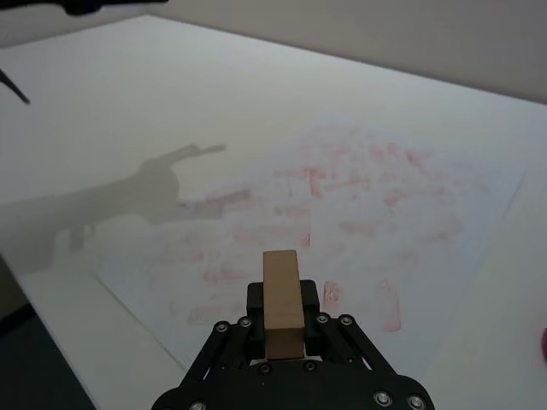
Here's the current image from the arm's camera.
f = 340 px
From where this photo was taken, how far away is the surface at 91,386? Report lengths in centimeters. around 17.1 centimeters
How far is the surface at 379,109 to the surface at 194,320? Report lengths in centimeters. around 31.1 centimeters
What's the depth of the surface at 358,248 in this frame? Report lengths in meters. around 0.239 meters
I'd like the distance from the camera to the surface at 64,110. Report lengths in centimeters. around 41.4 centimeters
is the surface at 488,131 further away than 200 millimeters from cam yes
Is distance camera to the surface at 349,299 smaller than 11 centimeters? no
